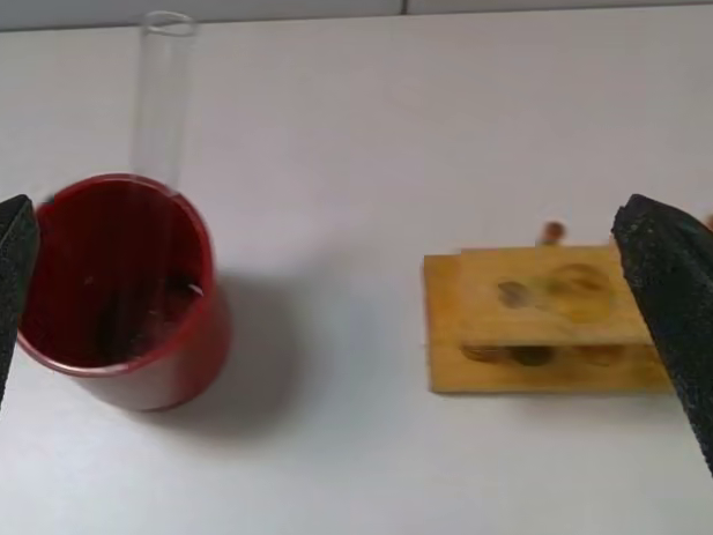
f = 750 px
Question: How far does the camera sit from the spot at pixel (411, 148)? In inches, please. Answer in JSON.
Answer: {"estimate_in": 15.9}

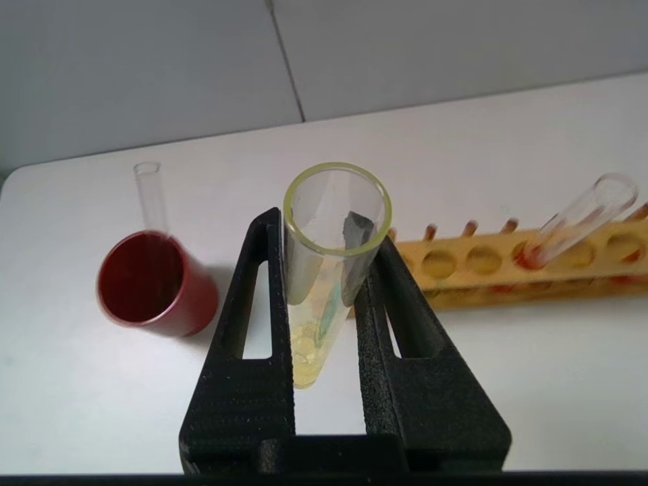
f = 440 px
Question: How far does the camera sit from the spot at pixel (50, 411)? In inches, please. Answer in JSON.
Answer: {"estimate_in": 16.0}

